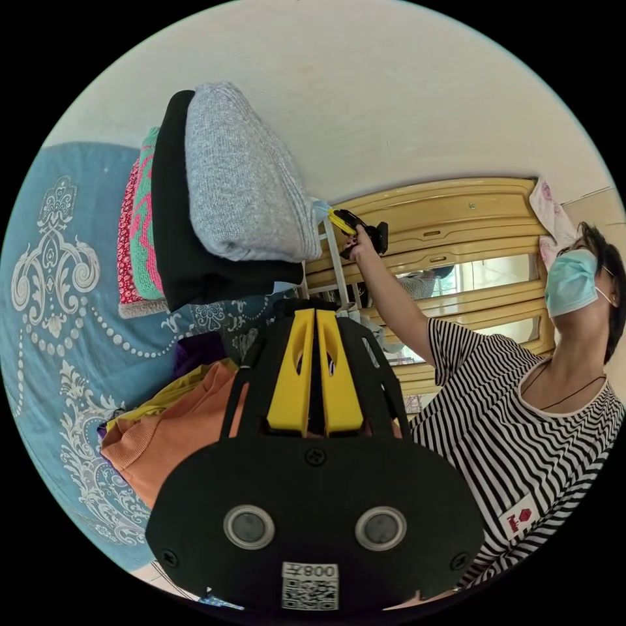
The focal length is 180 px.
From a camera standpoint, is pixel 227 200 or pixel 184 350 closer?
pixel 227 200

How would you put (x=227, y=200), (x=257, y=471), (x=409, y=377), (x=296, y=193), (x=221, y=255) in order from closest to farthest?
(x=257, y=471), (x=227, y=200), (x=221, y=255), (x=296, y=193), (x=409, y=377)

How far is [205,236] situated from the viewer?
0.494 ft

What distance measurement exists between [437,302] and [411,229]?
0.418 m

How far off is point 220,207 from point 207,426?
0.829ft

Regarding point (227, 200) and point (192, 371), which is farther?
point (192, 371)

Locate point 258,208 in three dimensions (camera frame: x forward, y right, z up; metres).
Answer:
(0.166, -0.061, 0.117)

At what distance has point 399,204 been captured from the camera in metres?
0.782

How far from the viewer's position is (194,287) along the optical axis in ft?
0.641

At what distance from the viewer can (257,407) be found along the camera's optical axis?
6.5 cm

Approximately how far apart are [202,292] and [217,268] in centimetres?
4.4

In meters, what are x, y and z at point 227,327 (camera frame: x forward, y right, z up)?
(0.500, -0.260, -0.023)

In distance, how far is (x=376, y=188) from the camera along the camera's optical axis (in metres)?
0.812

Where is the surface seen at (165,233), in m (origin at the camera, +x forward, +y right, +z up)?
(0.157, -0.178, 0.103)

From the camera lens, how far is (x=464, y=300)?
0.807 m

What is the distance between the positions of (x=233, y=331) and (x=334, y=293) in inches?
22.03

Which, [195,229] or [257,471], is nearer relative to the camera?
[257,471]

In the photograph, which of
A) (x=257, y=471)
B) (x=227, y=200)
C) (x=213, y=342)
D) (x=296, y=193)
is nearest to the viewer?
(x=257, y=471)

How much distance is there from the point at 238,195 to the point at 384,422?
0.213 m

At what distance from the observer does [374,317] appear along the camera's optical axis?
3.261 ft

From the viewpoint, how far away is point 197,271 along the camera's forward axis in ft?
0.588

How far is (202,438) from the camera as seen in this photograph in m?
0.171

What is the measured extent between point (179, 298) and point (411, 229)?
99.7 cm
